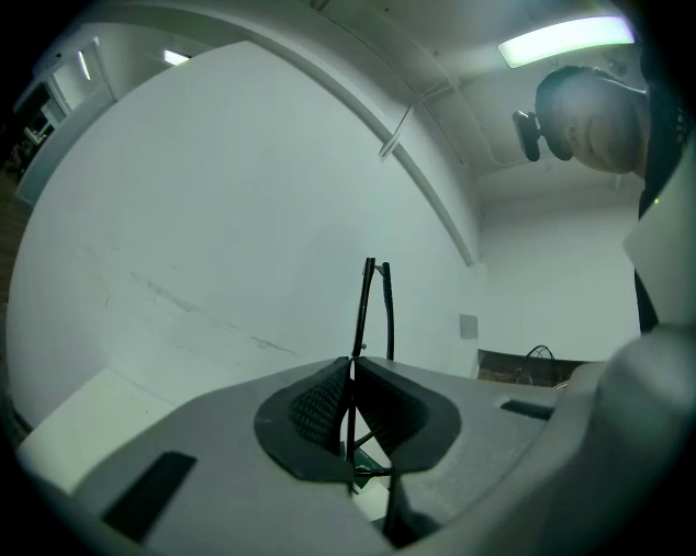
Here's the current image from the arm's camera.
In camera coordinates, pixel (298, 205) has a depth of 49 cm.
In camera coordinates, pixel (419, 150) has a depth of 86 cm.
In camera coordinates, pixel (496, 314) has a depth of 110 cm.
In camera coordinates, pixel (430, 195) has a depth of 94 cm.
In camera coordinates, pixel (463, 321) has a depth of 118 cm.
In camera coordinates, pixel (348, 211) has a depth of 60 cm.
